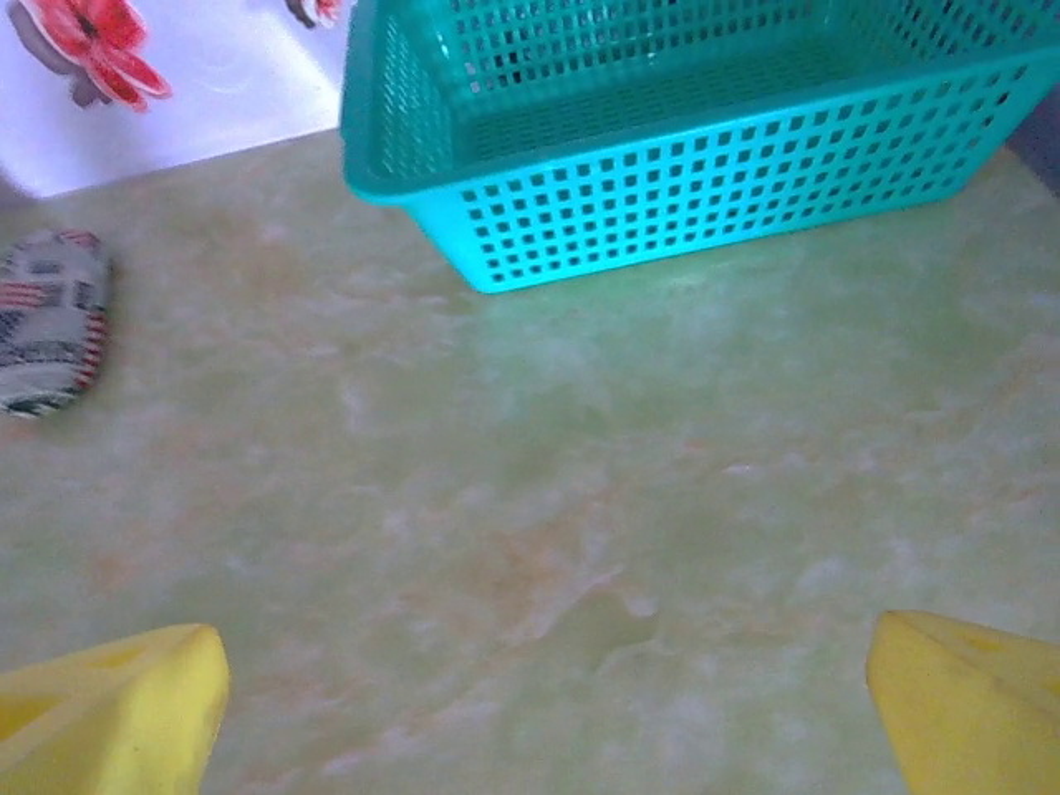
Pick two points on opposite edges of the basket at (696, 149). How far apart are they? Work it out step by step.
Real span ≈ 31.8 cm
Edge pixels: (343, 146), (997, 146)
Apparent span = 997 - 343 = 654 px
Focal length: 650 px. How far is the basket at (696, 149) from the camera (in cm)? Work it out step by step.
Depth = focal length · real span / apparent span = 650 · 31.8 / 654 = 31.6 cm
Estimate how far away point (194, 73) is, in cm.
47.2
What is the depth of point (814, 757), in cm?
22.1
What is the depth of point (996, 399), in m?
0.284
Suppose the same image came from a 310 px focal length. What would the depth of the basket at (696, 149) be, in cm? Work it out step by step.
Depth = focal length · real span / apparent span = 310 · 31.8 / 654 = 15.1 cm
